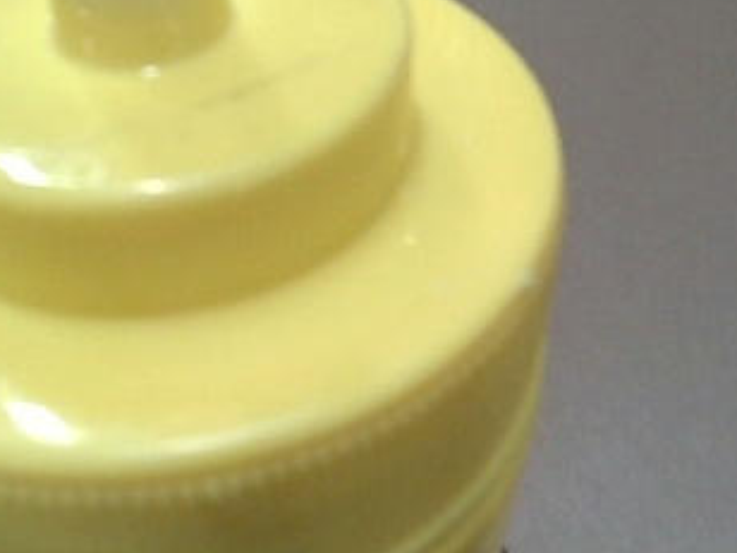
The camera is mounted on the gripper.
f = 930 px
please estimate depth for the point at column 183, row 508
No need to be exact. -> 3 in
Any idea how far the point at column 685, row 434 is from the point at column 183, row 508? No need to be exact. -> 7 in
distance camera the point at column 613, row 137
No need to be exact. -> 10 in
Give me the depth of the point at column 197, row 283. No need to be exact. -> 3 in
